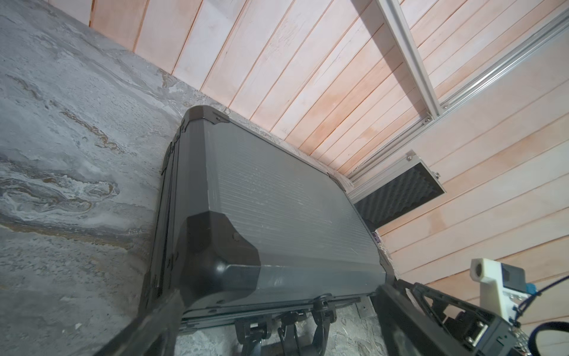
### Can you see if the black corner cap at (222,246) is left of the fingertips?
yes

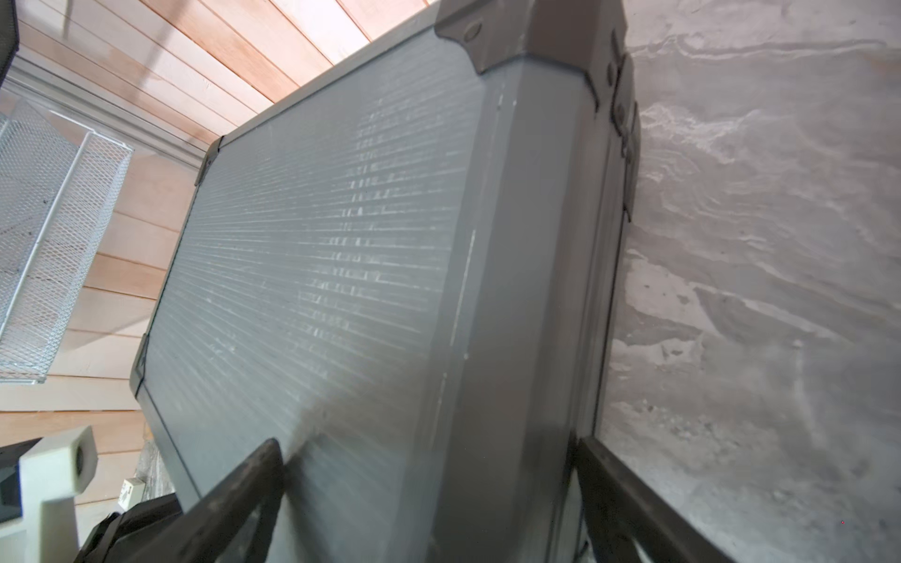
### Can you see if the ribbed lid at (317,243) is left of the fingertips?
yes

